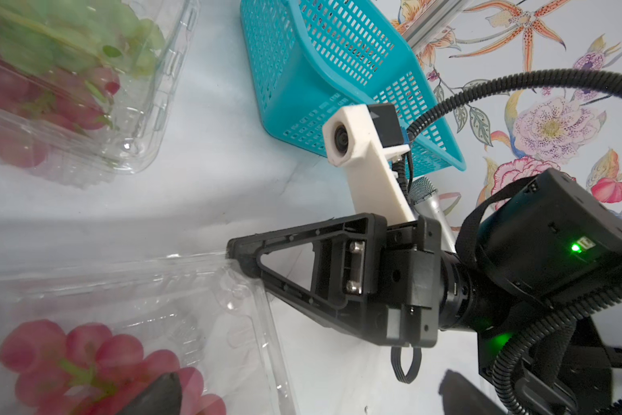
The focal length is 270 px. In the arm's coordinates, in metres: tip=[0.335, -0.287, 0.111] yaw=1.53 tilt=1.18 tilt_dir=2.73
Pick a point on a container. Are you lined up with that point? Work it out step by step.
Container: at (53, 76)
Going straight down, the gripper lands at: (199, 402)
Gap right in the picture ~ -0.117 m
Gap up in the picture ~ 0.117 m
Picture right, in the arm's axes = (cos(yaw), sin(yaw)) = (cos(1.53), sin(1.53)) = (0.041, 0.999)
Picture up, in the arm's axes = (-sin(yaw), cos(yaw)) = (-0.999, 0.041)
Move = gap right * picture right + gap up * picture up = -0.117 * (0.041, 0.999) + 0.117 * (-0.999, 0.041) = (-0.122, -0.112) m
Goal = tip + move = (0.335, -0.287) + (-0.122, -0.112) = (0.213, -0.399) m
Distance to move = sqrt((-0.122)**2 + (-0.112)**2) = 0.166 m
Lined up (within 0.02 m)? 0.166 >= 0.02, so no
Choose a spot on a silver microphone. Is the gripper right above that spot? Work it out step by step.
Silver microphone: at (424, 194)
Going straight down, the gripper lands at: (199, 402)
Gap right in the picture ~ 0.303 m
Gap up in the picture ~ 0.295 m
Picture right, in the arm's axes = (cos(yaw), sin(yaw)) = (cos(1.53), sin(1.53)) = (0.041, 0.999)
Picture up, in the arm's axes = (-sin(yaw), cos(yaw)) = (-0.999, 0.041)
Move = gap right * picture right + gap up * picture up = 0.303 * (0.041, 0.999) + 0.295 * (-0.999, 0.041) = (-0.282, 0.315) m
Goal = tip + move = (0.335, -0.287) + (-0.282, 0.315) = (0.053, 0.028) m
Distance to move = sqrt((-0.282)**2 + 0.315**2) = 0.423 m
Lined up (within 0.02 m)? 0.423 >= 0.02, so no
